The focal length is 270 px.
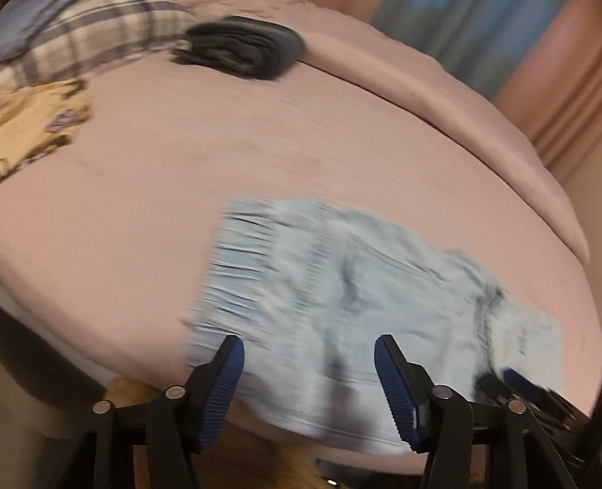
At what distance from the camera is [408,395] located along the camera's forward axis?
0.069 meters

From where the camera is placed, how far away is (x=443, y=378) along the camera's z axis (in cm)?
17.4

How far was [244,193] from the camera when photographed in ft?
0.784

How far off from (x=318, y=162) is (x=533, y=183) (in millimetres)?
705

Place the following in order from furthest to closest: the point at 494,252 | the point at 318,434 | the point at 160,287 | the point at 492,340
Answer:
the point at 494,252, the point at 492,340, the point at 160,287, the point at 318,434

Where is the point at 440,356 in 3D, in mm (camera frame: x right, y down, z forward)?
(111, 87, 182)

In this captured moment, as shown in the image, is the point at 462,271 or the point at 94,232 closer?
the point at 94,232

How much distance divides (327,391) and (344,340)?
0.036 meters

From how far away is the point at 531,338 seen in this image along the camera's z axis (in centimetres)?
25.9

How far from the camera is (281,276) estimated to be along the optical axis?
0.555 feet

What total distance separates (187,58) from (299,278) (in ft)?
1.555

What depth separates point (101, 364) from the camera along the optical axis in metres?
0.122

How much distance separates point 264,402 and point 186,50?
0.552m

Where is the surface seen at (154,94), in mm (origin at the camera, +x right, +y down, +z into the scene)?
(-206, -216, 300)

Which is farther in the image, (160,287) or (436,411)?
(160,287)

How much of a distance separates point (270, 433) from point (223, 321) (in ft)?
0.246

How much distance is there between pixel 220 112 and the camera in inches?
12.22

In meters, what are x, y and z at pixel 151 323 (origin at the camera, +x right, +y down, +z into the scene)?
(-0.095, 0.048, 0.148)

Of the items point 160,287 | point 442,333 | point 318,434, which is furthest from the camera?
point 442,333

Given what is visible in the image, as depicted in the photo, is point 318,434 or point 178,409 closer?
point 178,409

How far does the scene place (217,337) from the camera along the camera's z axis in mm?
147

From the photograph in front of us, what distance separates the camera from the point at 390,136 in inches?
17.08

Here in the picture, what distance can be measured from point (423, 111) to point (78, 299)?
708mm
